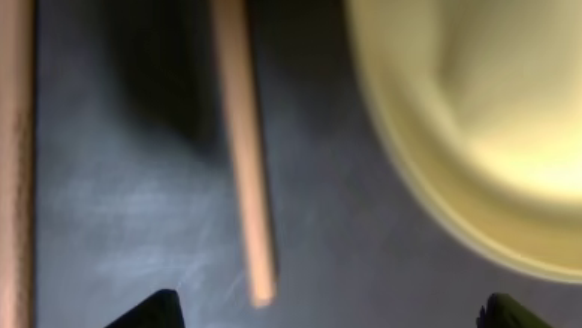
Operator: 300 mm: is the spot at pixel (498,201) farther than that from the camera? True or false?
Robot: false
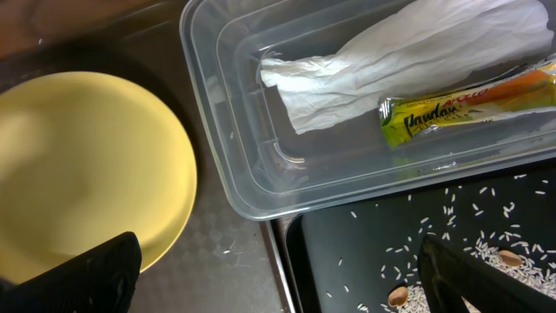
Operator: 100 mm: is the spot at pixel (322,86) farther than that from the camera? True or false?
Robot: true
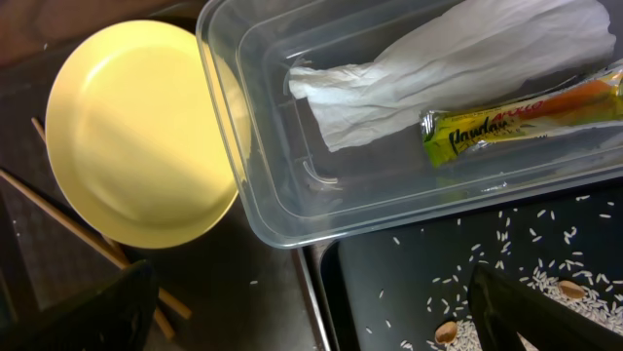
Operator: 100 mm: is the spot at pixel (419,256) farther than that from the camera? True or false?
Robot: true
